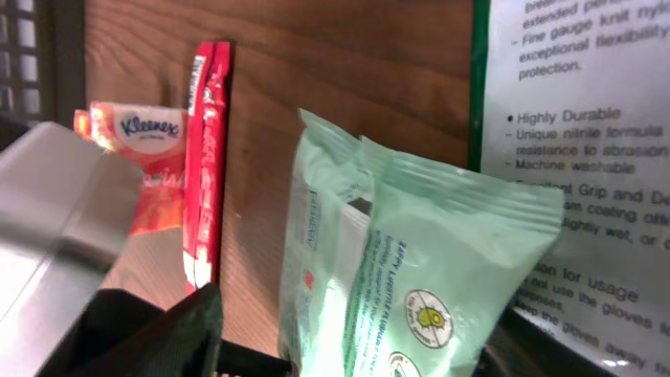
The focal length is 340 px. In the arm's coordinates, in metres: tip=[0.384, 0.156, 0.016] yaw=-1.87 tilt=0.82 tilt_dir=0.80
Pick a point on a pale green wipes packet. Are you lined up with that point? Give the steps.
Pale green wipes packet: pixel (462, 231)
Spot straight below the gripper: (350, 302)
Gap right in the picture: about 0.032 m
Gap up in the picture: about 0.026 m
Picture right, in the arm's axes = (cos(yaw), sin(yaw)) = (cos(-1.87), sin(-1.87)) = (-0.295, -0.956)
Picture up, in the arm's axes = (-sin(yaw), cos(yaw)) = (0.956, -0.295)
Move = gap right * picture right + gap up * picture up = 0.032 * (-0.295, -0.956) + 0.026 * (0.956, -0.295) = (0.015, -0.038) m
Goal = tip + move = (0.384, 0.156) + (0.015, -0.038) = (0.399, 0.118) m
Length of the move = sqrt(0.015^2 + (-0.038)^2) = 0.041 m
Lined up (within 0.02 m)? 0.041 >= 0.02, so no
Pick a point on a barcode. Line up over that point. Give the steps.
Barcode: pixel (199, 62)
Spot straight below the gripper: (350, 302)
Gap right in the picture: about -0.120 m
Gap up in the picture: about 0.094 m
Picture right, in the arm's axes = (cos(yaw), sin(yaw)) = (cos(-1.87), sin(-1.87)) = (-0.295, -0.956)
Picture up, in the arm's axes = (-sin(yaw), cos(yaw)) = (0.956, -0.295)
Move = gap right * picture right + gap up * picture up = -0.120 * (-0.295, -0.956) + 0.094 * (0.956, -0.295) = (0.125, 0.087) m
Goal = tip + move = (0.384, 0.156) + (0.125, 0.087) = (0.509, 0.243) m
Length of the move = sqrt(0.125^2 + 0.087^2) = 0.152 m
Lined up already (within 0.02 m)? 0.152 >= 0.02, so no
